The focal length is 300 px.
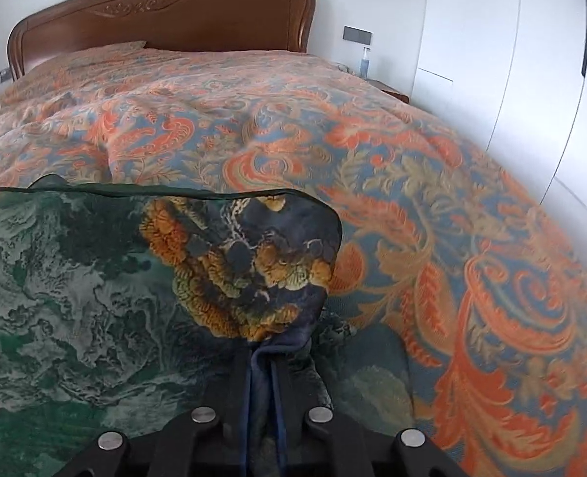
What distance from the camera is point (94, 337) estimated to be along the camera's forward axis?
0.086 meters

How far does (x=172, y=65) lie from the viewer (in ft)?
2.950

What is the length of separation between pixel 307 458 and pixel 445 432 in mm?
90

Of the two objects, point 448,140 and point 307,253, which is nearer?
point 307,253

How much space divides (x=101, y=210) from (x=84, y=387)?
6.6cm

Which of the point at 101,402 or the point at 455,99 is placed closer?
the point at 101,402

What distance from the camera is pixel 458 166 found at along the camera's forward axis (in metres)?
0.288

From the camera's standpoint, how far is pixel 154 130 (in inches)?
10.06

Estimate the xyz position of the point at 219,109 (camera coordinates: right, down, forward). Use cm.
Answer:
(-7.7, -14.6, 30.7)

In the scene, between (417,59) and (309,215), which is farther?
(417,59)

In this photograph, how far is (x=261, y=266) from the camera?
0.345 ft

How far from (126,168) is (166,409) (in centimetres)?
20.0

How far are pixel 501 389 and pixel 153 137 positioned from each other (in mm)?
319

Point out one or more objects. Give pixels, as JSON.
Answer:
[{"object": "brown wooden headboard", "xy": [164, 12]}]

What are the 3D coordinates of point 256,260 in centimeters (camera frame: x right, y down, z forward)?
(-1.3, 0.8, 10.5)

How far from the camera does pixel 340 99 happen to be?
1.406 feet

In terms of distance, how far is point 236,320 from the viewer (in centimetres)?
10.3

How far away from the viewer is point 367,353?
111 mm
